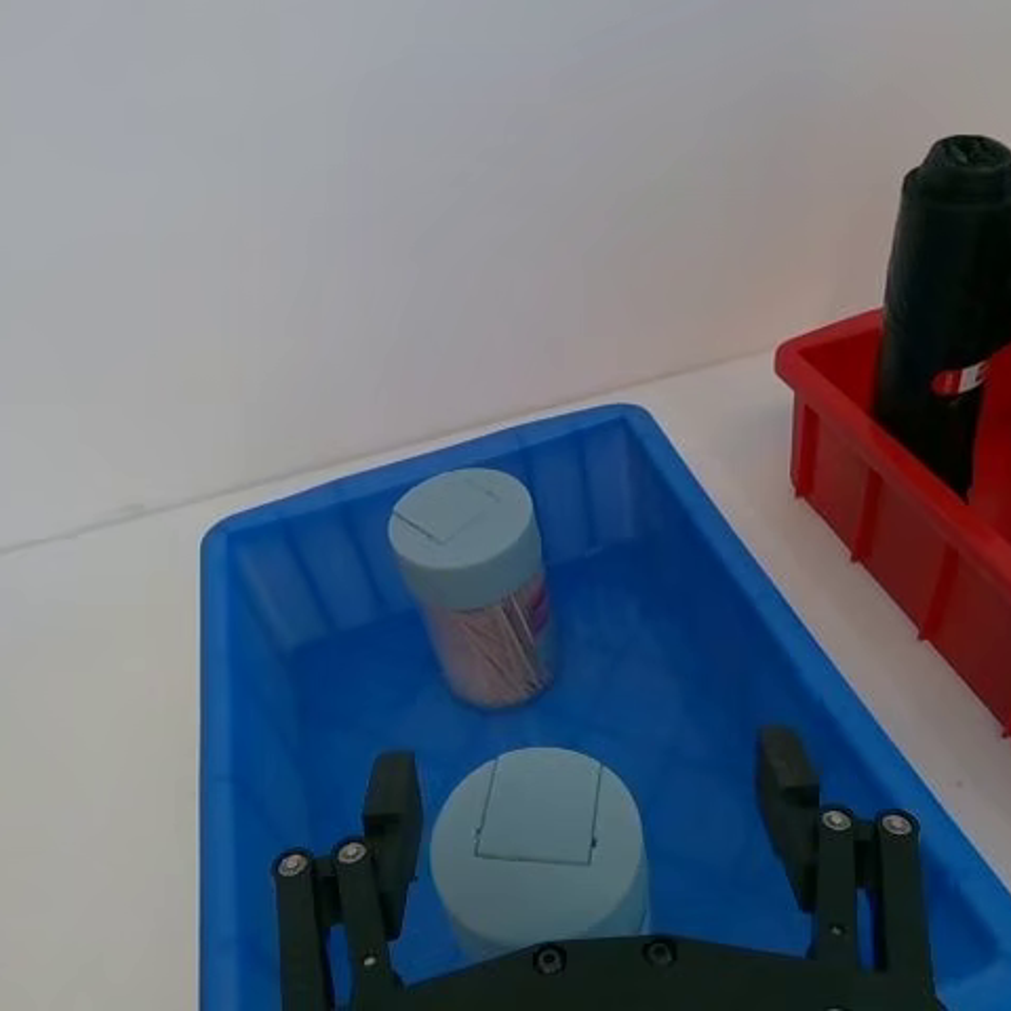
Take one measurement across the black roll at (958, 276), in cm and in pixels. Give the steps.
Physical span ≈ 10.5 cm
Opposite edges: (906, 444), (1001, 143)
Apparent span = sqrt((1001 - 906)^2 + (444 - 143)^2) = 316 px
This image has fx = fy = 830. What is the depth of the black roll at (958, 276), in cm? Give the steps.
Depth = focal length * physical span / apparent span = 830 * 10.5 / 316 = 27.6 cm
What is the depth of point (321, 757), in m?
0.30
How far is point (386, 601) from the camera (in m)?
0.34
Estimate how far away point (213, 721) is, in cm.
23.5
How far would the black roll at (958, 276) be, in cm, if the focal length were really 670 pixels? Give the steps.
Depth = focal length * physical span / apparent span = 670 * 10.5 / 316 = 22.3 cm
